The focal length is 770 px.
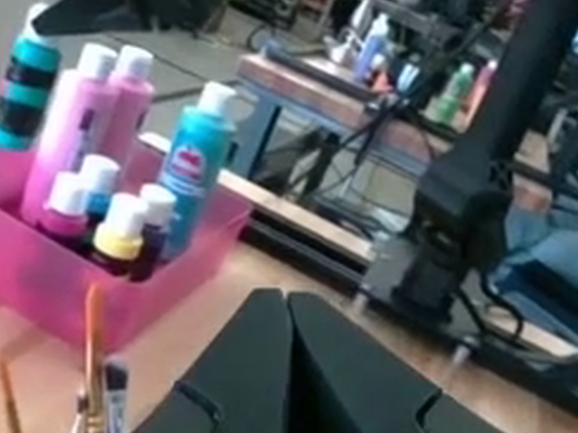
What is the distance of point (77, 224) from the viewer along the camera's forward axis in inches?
20.91

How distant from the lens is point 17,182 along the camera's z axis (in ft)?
2.117

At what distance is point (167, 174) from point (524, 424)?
0.384m

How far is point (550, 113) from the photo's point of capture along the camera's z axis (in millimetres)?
2053

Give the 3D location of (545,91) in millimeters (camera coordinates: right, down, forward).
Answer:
(228, -113, 714)

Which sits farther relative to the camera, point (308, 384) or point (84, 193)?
point (84, 193)

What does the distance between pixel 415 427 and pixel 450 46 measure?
1.923m

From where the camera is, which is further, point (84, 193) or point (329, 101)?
point (329, 101)

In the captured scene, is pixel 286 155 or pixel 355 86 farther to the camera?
pixel 286 155

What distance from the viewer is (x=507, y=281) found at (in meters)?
2.239

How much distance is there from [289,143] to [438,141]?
1.844 feet

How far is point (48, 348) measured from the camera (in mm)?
515

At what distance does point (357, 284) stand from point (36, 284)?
372 millimetres

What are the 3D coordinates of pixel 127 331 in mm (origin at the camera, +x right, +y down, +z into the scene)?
(-115, 81, 536)

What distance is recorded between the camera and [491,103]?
0.728 meters

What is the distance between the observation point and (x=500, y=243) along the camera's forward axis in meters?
0.765

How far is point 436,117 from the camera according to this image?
1944 millimetres
